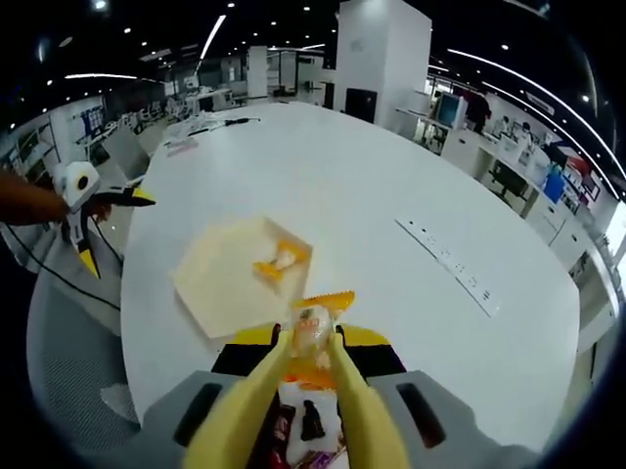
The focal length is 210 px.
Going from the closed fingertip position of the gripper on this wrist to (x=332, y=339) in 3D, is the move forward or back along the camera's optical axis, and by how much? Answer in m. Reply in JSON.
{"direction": "back", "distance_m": 0.036}

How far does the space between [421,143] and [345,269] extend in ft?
10.398

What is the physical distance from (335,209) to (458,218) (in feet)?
1.114

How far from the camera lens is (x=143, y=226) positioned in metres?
0.379

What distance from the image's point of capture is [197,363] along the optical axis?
0.661 ft

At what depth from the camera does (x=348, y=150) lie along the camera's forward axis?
0.701 meters

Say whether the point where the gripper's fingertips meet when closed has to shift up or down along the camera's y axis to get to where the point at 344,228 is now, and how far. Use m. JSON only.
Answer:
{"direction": "up", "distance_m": 0.069}

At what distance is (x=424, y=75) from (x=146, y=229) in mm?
3770

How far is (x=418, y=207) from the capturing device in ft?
1.536

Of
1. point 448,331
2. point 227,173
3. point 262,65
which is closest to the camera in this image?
point 448,331

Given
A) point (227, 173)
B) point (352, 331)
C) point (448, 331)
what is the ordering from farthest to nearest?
point (227, 173), point (448, 331), point (352, 331)

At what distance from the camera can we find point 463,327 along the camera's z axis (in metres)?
0.243

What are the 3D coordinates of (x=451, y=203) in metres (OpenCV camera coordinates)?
(0.411, -0.092, 0.497)

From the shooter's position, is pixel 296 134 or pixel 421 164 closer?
pixel 421 164

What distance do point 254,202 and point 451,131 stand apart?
7.320 ft

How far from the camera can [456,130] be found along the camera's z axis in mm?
1585

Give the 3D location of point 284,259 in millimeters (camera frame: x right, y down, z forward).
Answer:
(-39, 36, 304)

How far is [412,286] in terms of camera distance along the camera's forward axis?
0.305 meters

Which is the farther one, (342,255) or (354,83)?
(354,83)

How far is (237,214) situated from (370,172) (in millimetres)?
401

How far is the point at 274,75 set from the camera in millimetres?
4967

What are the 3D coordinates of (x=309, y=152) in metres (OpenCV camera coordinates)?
(-0.003, -0.281, 0.666)

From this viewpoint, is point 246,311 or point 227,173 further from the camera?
point 227,173

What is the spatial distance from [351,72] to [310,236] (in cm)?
319.9

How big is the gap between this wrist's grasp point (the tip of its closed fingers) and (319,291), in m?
0.172

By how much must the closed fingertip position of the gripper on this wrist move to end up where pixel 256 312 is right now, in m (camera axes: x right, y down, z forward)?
(-0.084, 0.049, 0.134)

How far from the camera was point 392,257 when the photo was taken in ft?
1.149
